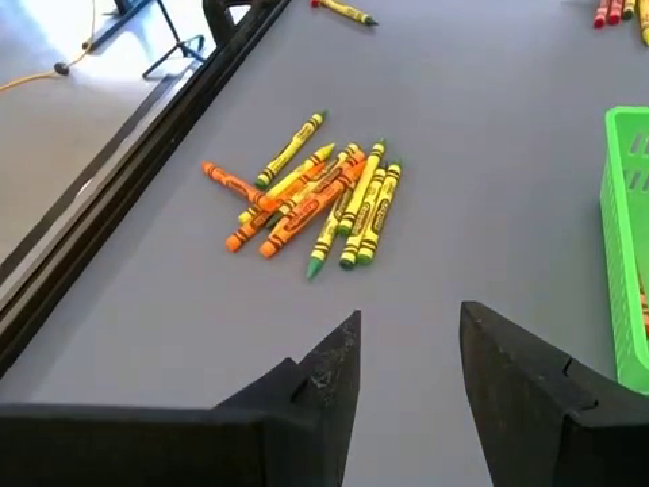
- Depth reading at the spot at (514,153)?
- 296mm
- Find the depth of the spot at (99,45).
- 2456mm
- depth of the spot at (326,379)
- 67mm
